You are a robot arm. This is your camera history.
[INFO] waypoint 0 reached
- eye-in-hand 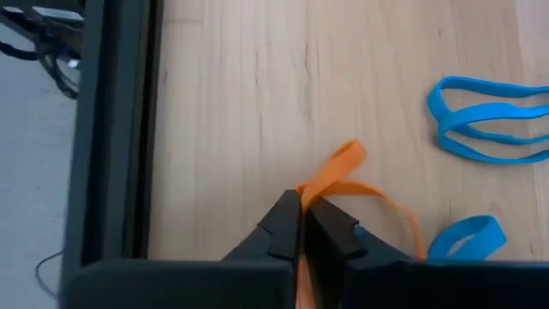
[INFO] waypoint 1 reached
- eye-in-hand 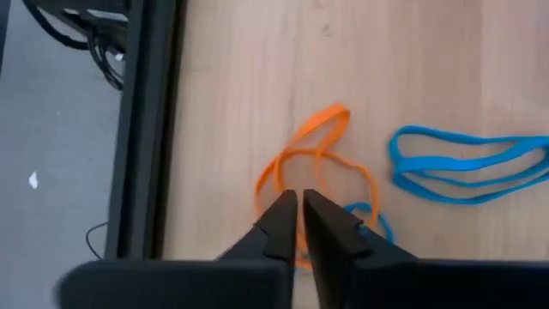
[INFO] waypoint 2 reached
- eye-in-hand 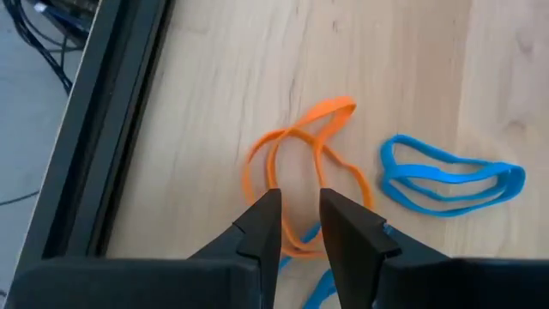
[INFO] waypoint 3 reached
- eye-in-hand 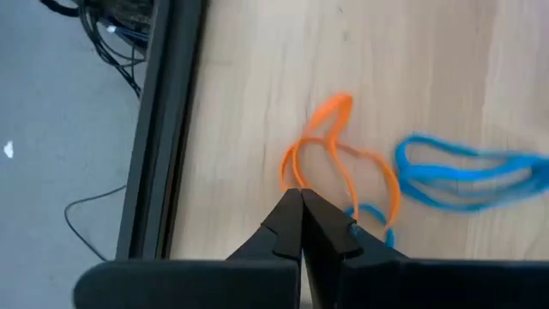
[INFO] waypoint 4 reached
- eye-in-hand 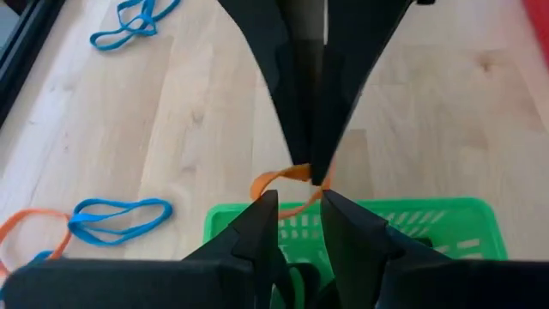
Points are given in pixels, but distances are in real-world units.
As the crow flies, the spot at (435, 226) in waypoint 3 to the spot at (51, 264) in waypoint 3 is 1.247 m.
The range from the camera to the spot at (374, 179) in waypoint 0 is 0.110 m.
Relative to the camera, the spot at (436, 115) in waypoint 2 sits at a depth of 0.149 m.
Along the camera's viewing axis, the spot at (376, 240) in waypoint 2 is 0.066 m out.
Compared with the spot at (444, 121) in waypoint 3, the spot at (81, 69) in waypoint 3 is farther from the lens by 0.822 m.
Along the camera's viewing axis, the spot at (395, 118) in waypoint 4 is 0.233 m out.
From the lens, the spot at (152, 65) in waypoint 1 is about 0.133 m away.
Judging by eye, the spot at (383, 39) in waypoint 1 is 0.141 m from the camera.
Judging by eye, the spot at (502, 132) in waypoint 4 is 0.219 m from the camera.
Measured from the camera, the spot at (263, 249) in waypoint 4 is 0.067 m away.
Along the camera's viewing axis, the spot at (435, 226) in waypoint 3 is 0.145 m out.
